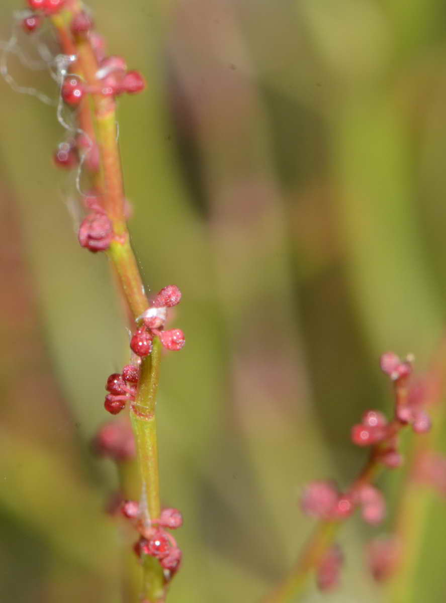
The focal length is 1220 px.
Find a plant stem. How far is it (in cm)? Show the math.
Location: (123, 274)
Edge pixels: (72, 0), (161, 599)
Size in the image = √((161 - 72)² + (599 - 0)²) = 606 px
Actual size ≈ 2.2 cm
Distance from the camera = focal length × actual size / size in the image = 1220 × 2.2 / 606 = 4.4 cm
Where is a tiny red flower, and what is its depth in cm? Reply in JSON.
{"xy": [95, 232], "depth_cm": 4.3}
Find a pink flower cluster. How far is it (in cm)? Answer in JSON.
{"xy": [343, 502], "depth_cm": 5.3}
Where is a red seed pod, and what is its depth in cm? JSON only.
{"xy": [114, 440], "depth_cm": 5.6}
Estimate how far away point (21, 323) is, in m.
0.07
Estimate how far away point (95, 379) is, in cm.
7.2
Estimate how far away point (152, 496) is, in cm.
4.5
